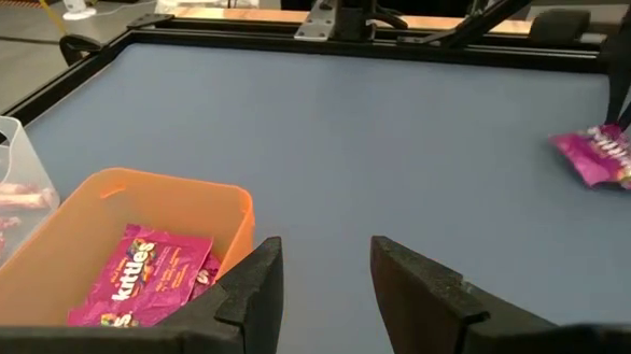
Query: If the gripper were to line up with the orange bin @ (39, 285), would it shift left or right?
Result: Left
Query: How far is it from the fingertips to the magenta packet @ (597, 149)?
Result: 35.5 cm
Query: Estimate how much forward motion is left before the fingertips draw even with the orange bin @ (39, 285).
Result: 8.8 cm
